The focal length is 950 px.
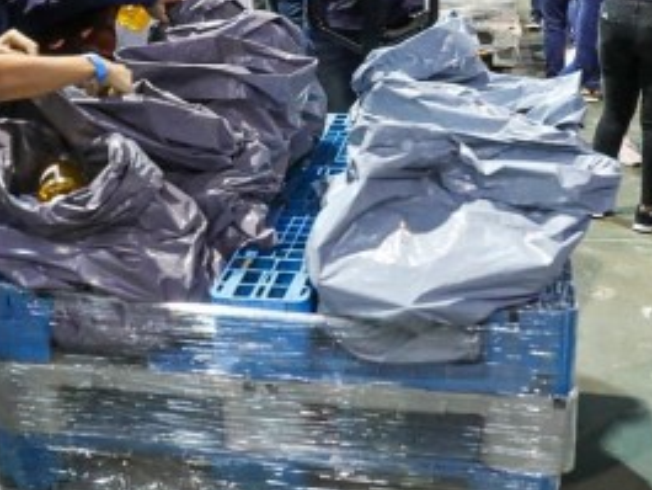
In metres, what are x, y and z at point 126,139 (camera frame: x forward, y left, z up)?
(1.94, 0.41, 0.22)

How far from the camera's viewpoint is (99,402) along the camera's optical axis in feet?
6.52

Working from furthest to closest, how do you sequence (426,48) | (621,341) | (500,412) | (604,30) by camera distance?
(604,30) → (621,341) → (426,48) → (500,412)

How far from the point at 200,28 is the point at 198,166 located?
46 centimetres

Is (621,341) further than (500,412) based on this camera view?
Yes

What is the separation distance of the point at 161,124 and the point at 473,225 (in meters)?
0.72

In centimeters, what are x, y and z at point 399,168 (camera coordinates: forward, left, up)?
(183, -14, 15)

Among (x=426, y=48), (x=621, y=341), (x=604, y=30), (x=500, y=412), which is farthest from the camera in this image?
(x=604, y=30)

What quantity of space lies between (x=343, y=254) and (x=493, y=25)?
230 inches

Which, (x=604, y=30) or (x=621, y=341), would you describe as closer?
(x=621, y=341)

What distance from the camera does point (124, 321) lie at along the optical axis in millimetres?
1875

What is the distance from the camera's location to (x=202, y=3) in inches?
97.8

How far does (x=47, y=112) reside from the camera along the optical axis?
1.96 meters

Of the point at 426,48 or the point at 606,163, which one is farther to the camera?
the point at 426,48

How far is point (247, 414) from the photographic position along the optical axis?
1.92m

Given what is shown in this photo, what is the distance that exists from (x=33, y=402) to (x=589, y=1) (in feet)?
16.9

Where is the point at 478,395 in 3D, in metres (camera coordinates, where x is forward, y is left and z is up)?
(1.83, -0.28, -0.28)

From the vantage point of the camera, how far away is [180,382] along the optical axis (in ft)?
6.23

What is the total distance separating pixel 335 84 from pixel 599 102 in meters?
3.92

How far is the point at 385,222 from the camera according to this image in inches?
71.6

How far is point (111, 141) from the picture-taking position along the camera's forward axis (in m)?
1.88

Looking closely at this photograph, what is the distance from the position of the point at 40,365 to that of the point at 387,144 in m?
0.83

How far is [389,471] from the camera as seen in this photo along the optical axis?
193cm
